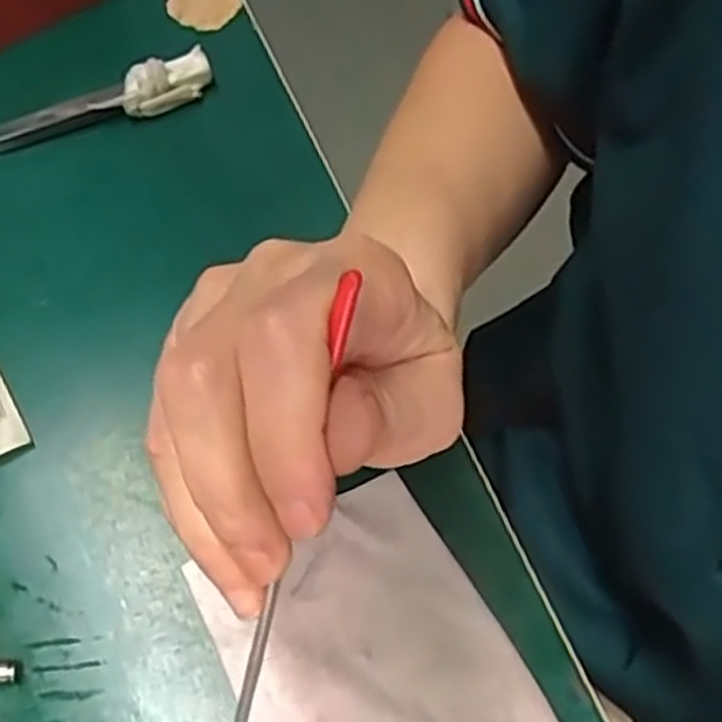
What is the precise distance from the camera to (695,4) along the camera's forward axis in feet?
0.733

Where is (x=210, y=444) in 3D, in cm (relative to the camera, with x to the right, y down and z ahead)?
(-2.9, 1.6, 15.6)

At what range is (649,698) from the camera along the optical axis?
1.199ft

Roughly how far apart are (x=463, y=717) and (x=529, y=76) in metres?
0.219

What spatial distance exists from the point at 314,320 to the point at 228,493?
0.123 ft

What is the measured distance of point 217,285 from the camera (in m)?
0.189

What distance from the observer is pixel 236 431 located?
15.7 centimetres

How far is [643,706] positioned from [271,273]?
0.294 meters

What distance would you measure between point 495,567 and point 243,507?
0.138 metres

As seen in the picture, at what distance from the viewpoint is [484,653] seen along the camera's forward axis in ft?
0.851

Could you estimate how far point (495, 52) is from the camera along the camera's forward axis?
1.133ft

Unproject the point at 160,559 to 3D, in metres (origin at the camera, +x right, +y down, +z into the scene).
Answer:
(-0.067, 0.066, 0.269)

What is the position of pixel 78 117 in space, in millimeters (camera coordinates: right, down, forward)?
(-116, -98, 336)

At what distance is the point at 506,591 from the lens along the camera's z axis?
27.2cm

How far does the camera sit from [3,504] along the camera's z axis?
0.895 ft

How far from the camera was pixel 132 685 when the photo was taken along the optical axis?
0.823 feet
